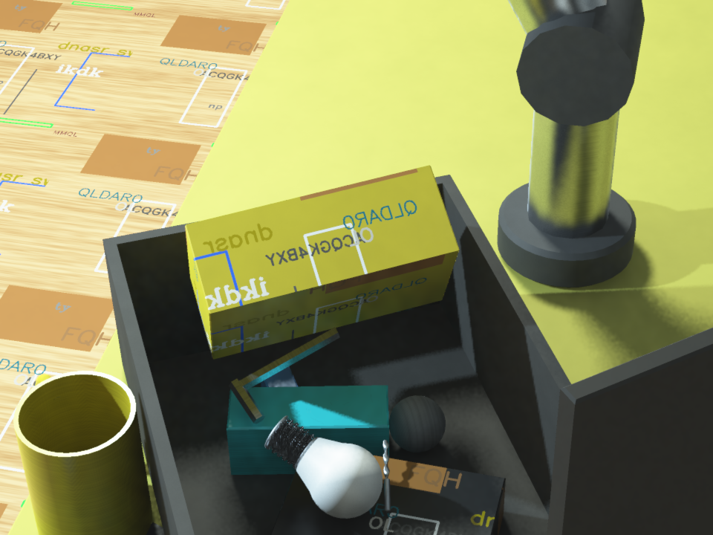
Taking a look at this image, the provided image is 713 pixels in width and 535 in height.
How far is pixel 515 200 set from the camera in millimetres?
1245

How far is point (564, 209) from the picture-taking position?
1188 millimetres

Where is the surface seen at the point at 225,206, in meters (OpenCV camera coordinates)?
(-0.113, -0.052, 1.304)

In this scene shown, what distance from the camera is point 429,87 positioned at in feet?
4.740

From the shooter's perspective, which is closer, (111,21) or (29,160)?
(29,160)

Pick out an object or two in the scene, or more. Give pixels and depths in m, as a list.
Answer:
- box (321, 261): 0.977 m

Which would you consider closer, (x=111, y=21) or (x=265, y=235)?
(x=265, y=235)

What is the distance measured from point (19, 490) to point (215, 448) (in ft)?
2.964

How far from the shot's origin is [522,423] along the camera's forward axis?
1040 mm

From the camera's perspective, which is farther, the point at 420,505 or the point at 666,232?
the point at 666,232

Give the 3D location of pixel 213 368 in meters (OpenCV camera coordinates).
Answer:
(-0.108, 0.076, 1.141)

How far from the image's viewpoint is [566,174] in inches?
45.95

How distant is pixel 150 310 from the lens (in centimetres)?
111.7

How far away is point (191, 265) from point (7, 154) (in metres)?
1.543

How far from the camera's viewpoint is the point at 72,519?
973 millimetres

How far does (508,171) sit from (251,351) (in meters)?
0.317

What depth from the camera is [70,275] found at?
2236mm

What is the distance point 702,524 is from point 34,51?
2354 mm
